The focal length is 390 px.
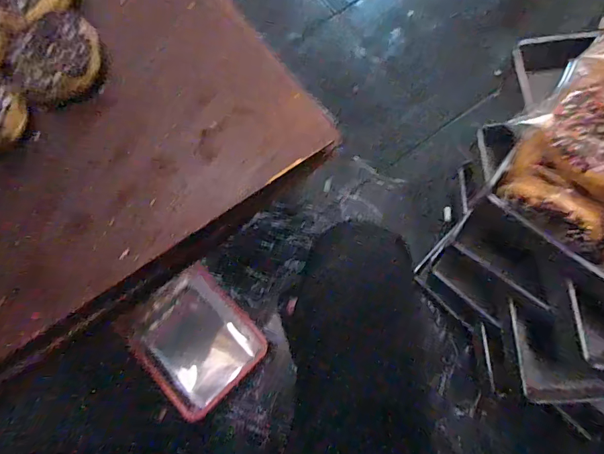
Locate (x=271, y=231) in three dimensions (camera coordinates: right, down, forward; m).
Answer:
(-0.066, 0.009, 0.846)

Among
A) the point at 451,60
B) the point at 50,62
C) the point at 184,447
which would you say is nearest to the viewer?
the point at 50,62

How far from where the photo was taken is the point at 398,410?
779mm

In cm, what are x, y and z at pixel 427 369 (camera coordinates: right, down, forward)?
(24.9, 28.2, 78.1)

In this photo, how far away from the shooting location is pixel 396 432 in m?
0.766

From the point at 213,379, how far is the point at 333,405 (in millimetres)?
248

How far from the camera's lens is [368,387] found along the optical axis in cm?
80.1

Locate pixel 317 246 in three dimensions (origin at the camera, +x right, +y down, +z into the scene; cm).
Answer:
(3.3, 4.2, 86.1)

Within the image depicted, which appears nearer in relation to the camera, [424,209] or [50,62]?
[50,62]

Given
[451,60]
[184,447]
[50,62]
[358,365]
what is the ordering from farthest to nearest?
1. [451,60]
2. [358,365]
3. [184,447]
4. [50,62]

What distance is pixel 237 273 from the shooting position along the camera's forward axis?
820 millimetres

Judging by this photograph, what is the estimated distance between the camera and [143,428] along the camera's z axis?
0.673m

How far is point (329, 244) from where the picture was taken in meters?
0.865

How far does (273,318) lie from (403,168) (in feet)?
1.419

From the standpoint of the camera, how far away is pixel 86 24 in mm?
424

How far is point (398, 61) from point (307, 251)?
52.2 centimetres

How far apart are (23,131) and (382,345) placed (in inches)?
27.74

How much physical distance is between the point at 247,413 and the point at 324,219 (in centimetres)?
42.4

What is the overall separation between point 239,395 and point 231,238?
0.309 metres

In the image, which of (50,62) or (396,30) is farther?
(396,30)

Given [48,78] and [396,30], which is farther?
[396,30]

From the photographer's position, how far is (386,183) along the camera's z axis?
873 mm

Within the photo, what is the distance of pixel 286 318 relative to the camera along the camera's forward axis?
0.827m
